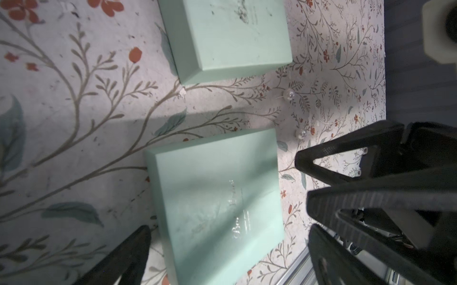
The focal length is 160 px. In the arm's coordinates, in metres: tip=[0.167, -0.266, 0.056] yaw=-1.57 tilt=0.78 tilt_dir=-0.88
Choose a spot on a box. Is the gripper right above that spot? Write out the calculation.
Box: at (217, 197)
Where the gripper would land: (223, 229)
Gap right in the image: about -0.004 m
Gap up in the image: about 0.019 m
Image right, in the arm's axes = (cos(yaw), sin(yaw)) = (cos(-1.57), sin(-1.57)) = (0.001, -1.000)
Image up, in the arm's axes = (-sin(yaw), cos(yaw)) = (1.000, 0.001)
Move = gap right * image right + gap up * image up = -0.004 * (0.001, -1.000) + 0.019 * (1.000, 0.001) = (0.019, 0.004) m
New position = tip + move = (0.167, -0.266) + (0.019, 0.004) = (0.186, -0.262) m
Length of the move = sqrt(0.019^2 + 0.004^2) = 0.019 m
Lined up (within 0.02 m)? 0.019 < 0.02, so yes
